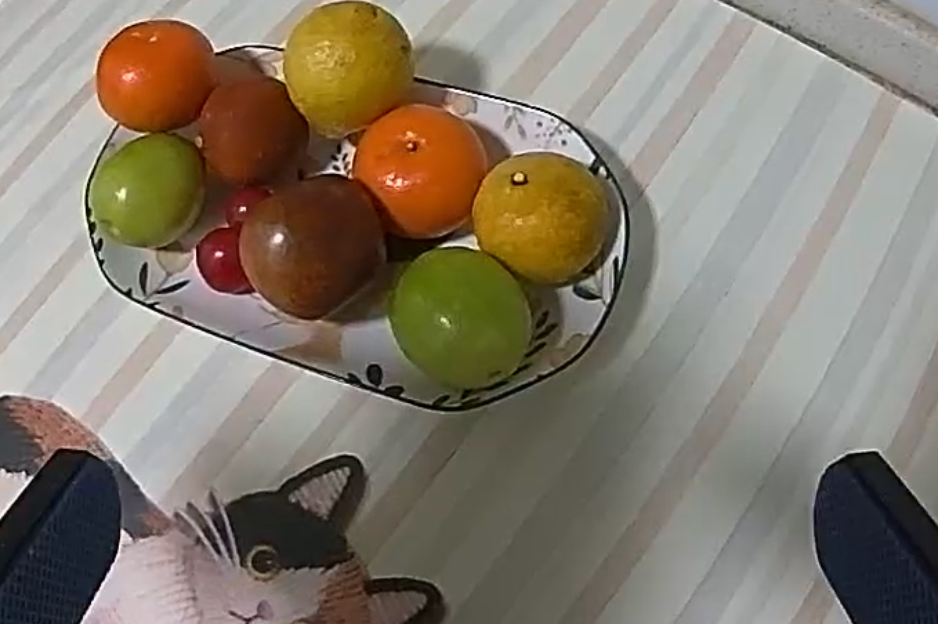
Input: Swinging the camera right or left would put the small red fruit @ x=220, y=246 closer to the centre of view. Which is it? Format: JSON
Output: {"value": "left"}
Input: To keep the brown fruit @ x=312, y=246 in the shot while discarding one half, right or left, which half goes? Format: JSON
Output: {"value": "right"}
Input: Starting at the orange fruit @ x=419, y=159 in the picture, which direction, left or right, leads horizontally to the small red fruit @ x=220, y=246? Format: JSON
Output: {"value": "left"}
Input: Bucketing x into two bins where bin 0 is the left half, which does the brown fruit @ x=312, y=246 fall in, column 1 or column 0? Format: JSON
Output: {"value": "column 0"}
